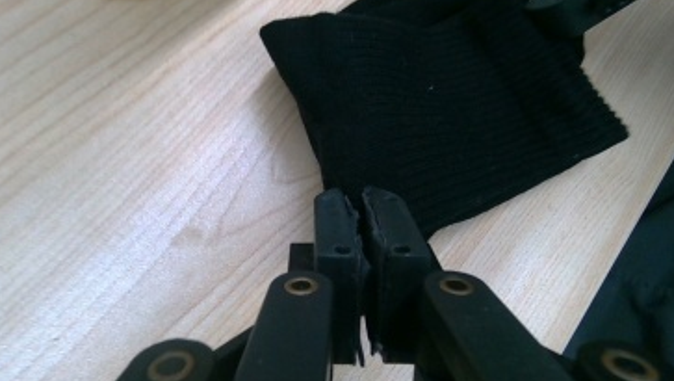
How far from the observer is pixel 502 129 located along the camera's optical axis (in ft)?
0.527

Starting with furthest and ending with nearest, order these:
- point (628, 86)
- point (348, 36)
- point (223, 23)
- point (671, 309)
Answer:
1. point (671, 309)
2. point (628, 86)
3. point (223, 23)
4. point (348, 36)

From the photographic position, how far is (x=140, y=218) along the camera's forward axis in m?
0.133

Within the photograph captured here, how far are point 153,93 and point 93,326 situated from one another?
0.269 ft

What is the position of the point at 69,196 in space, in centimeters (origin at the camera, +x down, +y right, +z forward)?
(0.2, -8.9, 12.9)

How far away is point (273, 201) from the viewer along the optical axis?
14.6cm

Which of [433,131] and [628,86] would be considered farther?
[628,86]

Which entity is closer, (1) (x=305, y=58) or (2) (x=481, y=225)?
(1) (x=305, y=58)

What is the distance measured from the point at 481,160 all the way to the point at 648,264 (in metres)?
0.163

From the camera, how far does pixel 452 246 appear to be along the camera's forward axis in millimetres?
159

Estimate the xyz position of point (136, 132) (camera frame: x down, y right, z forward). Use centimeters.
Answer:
(-2.0, -7.1, 13.9)

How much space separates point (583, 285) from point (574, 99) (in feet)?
0.247

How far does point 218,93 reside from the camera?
150 mm

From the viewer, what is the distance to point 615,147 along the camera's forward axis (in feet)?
0.630

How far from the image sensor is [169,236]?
0.134 metres

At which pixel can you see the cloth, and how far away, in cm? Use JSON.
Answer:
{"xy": [450, 97], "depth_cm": 15.3}

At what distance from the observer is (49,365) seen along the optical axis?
116 millimetres
